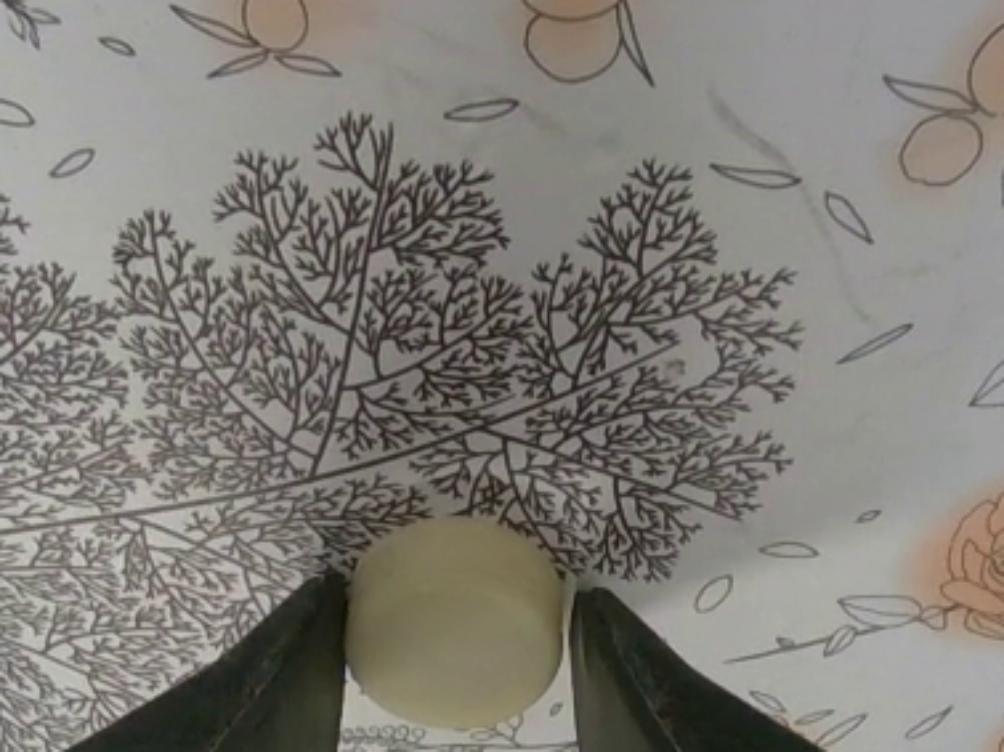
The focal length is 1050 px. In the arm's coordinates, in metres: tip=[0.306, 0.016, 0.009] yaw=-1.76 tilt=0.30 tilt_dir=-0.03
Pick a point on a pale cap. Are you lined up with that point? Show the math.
Pale cap: pixel (455, 628)
Going straight down, the gripper lands at: (455, 603)
Offset right in the picture: about 0.000 m
Offset up in the picture: about 0.004 m
Picture right, in the arm's axes = (cos(yaw), sin(yaw)) = (cos(-1.76), sin(-1.76)) = (-0.188, -0.982)
Picture up, in the arm's axes = (-sin(yaw), cos(yaw)) = (0.982, -0.188)
Move = offset right * picture right + offset up * picture up = 0.000 * (-0.188, -0.982) + 0.004 * (0.982, -0.188) = (0.004, -0.001) m
Goal = tip + move = (0.306, 0.016) + (0.004, -0.001) = (0.310, 0.015) m
Length of the move = sqrt(0.004^2 + (-0.001)^2) = 0.004 m
Lined up (within 0.02 m)? 0.004 < 0.02, so yes
